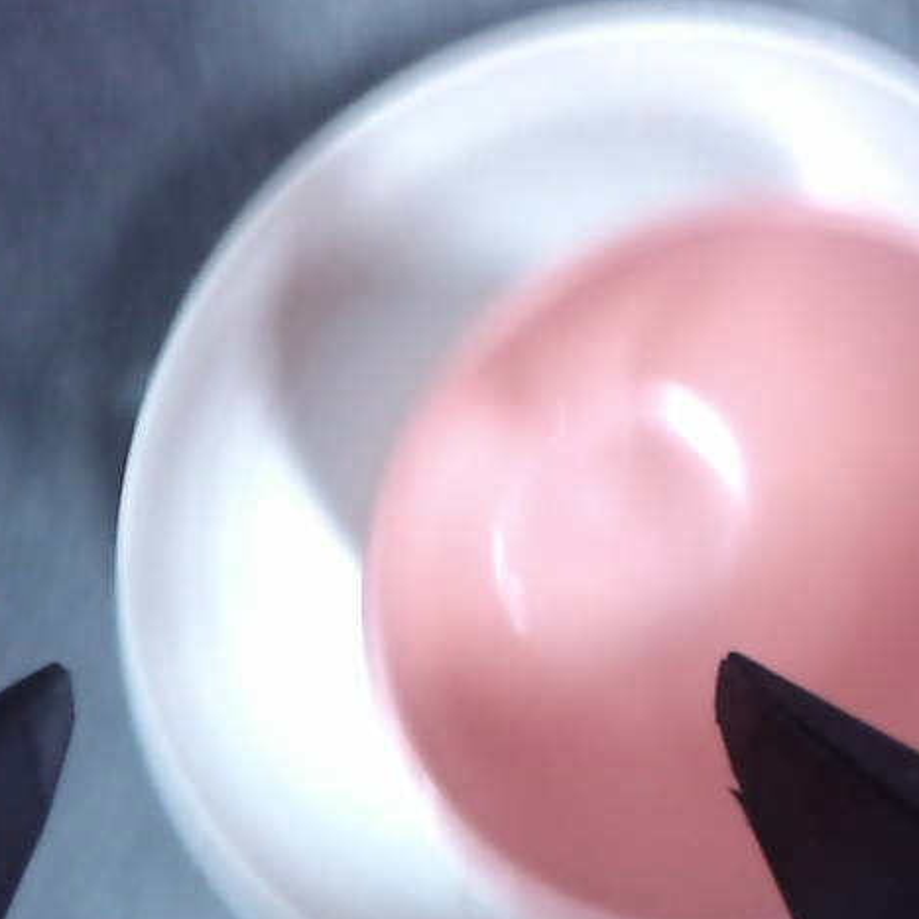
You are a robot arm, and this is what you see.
Along its own axes, the gripper should go toward the white plate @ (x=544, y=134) by 2.5 centimetres to the right and 7.1 centimetres up.
The photo places the white plate at a depth of 16.2 centimetres.
